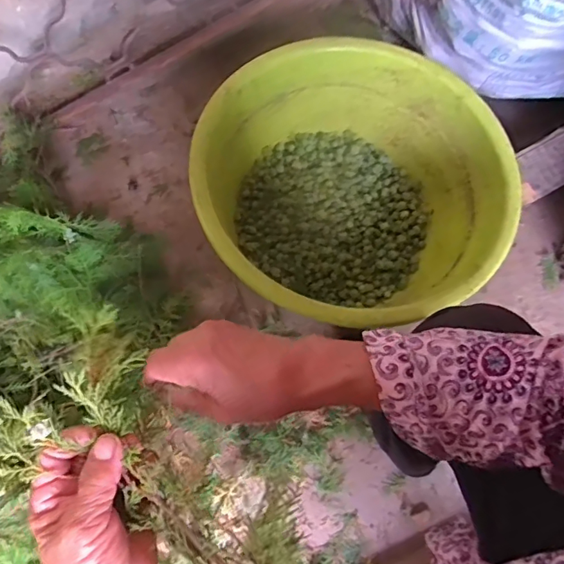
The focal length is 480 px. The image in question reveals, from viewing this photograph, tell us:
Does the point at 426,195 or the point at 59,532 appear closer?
the point at 59,532

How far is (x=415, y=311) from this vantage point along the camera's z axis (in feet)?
2.016

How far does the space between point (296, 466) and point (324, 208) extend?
40.9 centimetres

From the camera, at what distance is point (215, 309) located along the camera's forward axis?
2.563ft

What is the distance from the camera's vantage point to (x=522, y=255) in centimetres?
85.8

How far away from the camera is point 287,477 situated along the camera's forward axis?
2.353ft

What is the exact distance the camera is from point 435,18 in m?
0.815

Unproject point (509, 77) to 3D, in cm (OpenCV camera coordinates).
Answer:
(37.9, -34.3, 83.9)

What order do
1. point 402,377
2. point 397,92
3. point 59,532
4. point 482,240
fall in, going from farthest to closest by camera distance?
point 397,92
point 482,240
point 402,377
point 59,532

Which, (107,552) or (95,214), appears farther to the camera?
(95,214)

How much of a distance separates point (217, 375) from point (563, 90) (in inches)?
34.21

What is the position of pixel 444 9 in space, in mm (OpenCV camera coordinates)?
(253, -429, 782)

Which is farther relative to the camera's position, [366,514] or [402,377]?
[366,514]

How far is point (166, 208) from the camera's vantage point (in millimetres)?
815

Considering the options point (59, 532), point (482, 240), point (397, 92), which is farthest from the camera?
point (397, 92)

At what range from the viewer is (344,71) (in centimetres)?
78.4

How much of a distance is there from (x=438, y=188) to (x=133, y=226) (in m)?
0.525

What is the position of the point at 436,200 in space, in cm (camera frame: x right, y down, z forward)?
(25.9, -13.7, 83.5)

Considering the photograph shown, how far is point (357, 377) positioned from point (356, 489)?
19.24 inches

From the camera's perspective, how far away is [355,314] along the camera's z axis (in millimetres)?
625

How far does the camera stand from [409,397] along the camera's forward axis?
1.028 feet

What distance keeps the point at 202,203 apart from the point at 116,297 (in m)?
0.243

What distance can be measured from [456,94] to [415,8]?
235 millimetres
